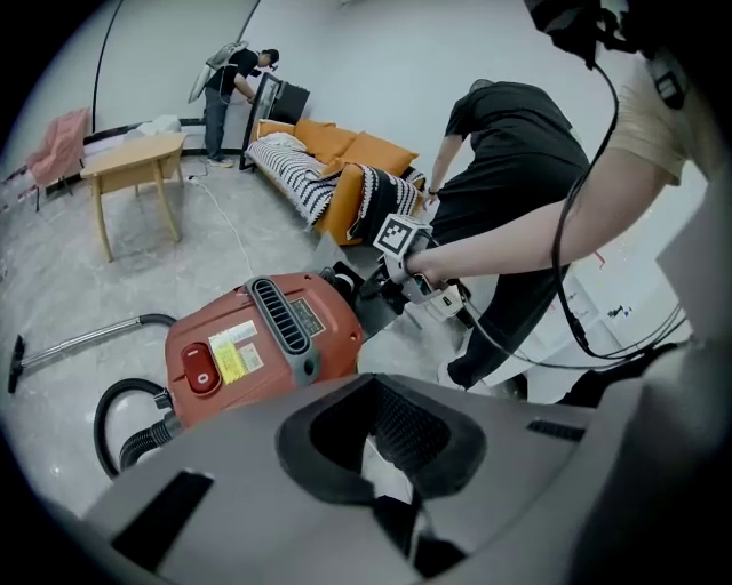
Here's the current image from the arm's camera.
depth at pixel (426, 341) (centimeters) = 92.7
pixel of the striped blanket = (301, 171)
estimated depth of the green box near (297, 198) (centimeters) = Not in the image.
